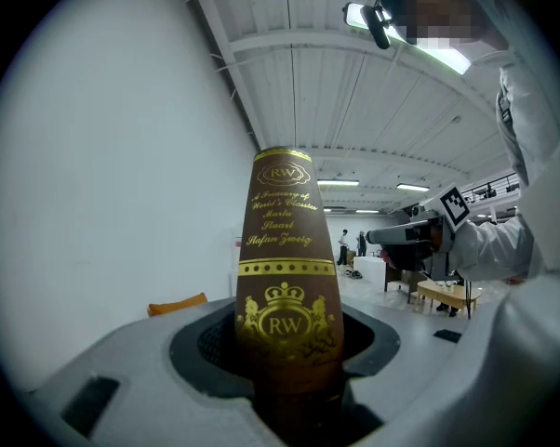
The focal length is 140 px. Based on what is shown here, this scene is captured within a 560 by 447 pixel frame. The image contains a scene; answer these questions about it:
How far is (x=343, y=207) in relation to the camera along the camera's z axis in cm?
446.6

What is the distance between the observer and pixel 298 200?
8.4cm

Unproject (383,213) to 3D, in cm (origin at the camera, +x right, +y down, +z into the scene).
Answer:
(384.3, -40.2, 450.2)

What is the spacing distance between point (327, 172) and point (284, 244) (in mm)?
3421

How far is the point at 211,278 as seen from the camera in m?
0.997

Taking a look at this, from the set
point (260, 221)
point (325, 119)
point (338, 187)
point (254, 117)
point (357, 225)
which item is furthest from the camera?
point (357, 225)

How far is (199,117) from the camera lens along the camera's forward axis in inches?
30.60

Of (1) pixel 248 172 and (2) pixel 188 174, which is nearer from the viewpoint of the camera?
(2) pixel 188 174

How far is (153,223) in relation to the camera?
1.731ft

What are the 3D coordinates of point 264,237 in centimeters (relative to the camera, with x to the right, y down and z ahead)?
(-0.8, 0.8, 7.6)

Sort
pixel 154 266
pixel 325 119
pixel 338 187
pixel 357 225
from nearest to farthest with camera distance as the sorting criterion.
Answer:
pixel 154 266
pixel 325 119
pixel 338 187
pixel 357 225

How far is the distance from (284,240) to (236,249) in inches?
54.19

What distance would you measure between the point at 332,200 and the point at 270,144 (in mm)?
2887

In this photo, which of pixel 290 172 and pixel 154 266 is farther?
pixel 154 266

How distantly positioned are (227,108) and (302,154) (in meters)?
1.597

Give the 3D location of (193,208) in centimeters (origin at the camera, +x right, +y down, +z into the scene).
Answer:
(-55.8, -9.9, 83.5)

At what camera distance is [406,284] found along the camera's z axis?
194.7cm

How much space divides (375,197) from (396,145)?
2.494 m

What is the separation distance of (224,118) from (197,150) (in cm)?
57.8

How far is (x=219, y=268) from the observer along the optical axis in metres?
1.122

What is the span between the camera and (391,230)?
18.8 centimetres

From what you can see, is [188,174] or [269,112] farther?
[269,112]

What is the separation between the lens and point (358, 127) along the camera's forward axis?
5.471ft
